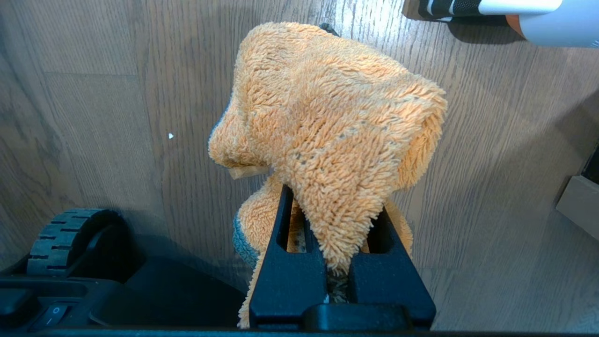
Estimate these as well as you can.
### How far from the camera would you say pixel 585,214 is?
407 mm

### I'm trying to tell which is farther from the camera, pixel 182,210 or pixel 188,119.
pixel 182,210

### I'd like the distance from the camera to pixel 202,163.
442 mm

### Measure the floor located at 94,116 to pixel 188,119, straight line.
134 mm

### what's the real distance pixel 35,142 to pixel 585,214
789 mm

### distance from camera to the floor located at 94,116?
417 mm

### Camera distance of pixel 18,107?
414 mm

